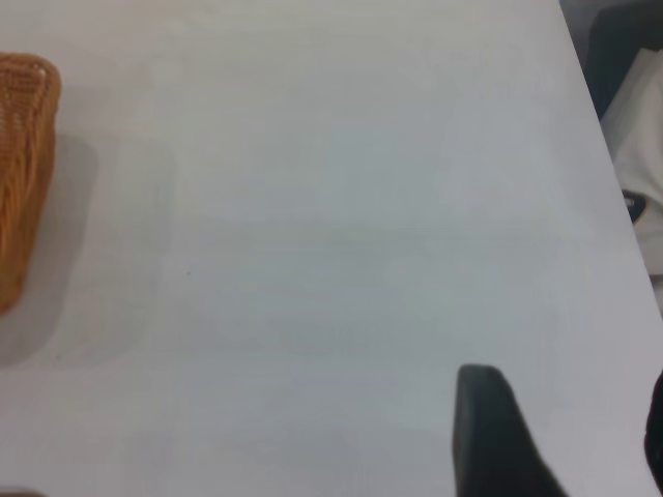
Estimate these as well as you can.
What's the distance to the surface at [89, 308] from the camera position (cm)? About 45.0 cm.
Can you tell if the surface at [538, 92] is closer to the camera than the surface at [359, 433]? No.
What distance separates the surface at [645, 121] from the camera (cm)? About 57.4 cm.
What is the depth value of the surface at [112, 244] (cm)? About 47.7 cm.
